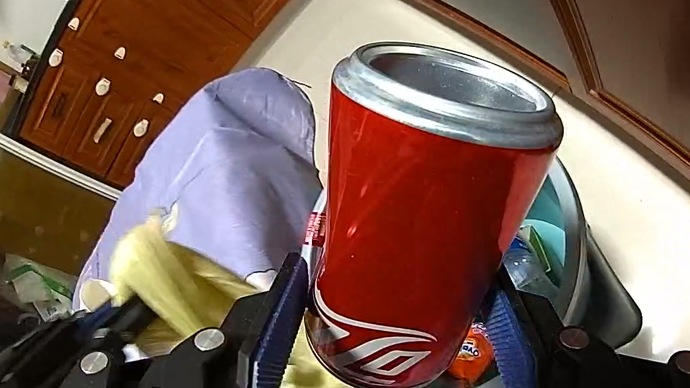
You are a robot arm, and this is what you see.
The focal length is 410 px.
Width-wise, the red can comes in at 4.4 cm.
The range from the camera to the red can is 7.3 cm.
